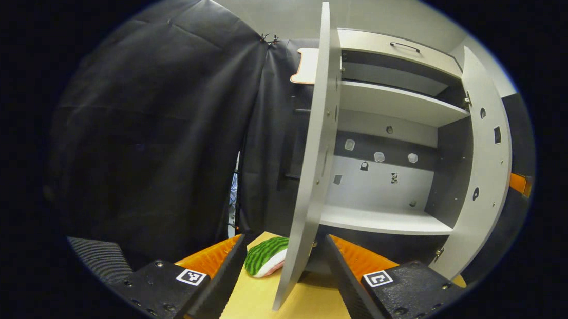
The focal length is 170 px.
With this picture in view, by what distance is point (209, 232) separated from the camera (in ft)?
1.935

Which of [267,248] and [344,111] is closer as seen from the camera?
[267,248]

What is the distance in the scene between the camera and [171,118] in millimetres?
408

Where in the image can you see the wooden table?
(258,307)

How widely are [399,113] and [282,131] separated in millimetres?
543

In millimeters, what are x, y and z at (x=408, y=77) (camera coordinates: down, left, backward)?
(-386, -492, -434)

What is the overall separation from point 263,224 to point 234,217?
17.4cm

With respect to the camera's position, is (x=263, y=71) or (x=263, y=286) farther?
(x=263, y=71)

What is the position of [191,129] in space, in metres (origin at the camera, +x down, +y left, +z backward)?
(-0.116, 0.306, -0.474)

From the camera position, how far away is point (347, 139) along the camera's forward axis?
64.3 cm

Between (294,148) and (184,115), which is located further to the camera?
(294,148)

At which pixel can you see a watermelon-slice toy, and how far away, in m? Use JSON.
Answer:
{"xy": [267, 256], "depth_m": 0.461}

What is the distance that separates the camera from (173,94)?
0.392m

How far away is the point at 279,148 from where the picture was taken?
2.614 feet

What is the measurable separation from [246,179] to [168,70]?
0.616 m

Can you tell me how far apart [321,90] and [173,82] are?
0.487 meters

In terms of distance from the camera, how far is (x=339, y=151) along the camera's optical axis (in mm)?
655

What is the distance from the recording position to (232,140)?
65.7 cm

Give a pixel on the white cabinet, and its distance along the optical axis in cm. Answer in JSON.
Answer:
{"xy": [386, 221], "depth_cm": 40.6}

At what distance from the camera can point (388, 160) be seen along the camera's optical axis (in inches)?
22.54
